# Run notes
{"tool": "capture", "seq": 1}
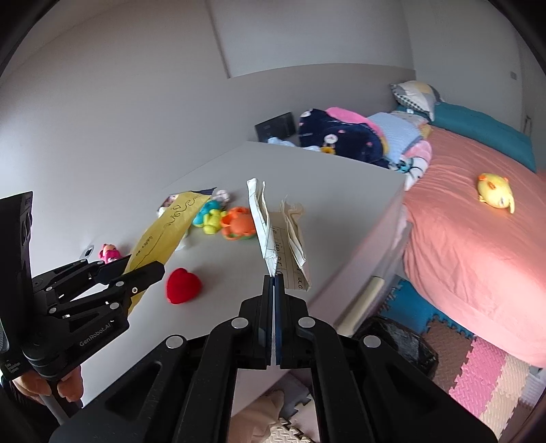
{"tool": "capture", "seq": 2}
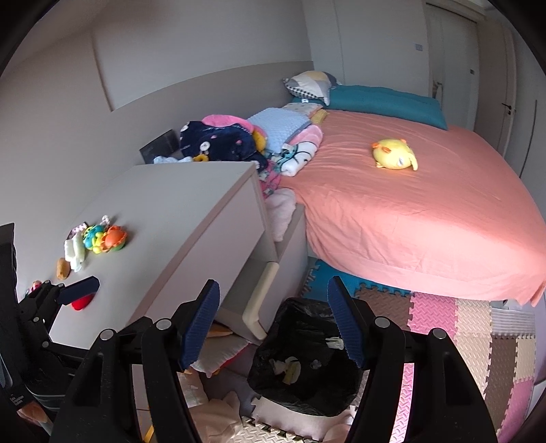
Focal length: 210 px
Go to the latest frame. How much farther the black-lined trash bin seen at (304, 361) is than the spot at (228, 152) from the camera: 120 millimeters.
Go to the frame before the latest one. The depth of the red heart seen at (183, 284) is 222 millimeters.
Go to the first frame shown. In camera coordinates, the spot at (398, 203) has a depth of 325 millimeters.
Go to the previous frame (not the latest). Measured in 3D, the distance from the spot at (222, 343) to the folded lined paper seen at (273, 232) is 76 millimeters.
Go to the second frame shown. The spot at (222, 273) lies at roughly 372 millimeters from the camera.
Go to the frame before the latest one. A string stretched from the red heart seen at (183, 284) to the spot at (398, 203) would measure 362 millimeters.
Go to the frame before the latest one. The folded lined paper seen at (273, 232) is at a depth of 128 millimeters.
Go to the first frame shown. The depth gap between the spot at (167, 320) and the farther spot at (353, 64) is 593 millimeters.
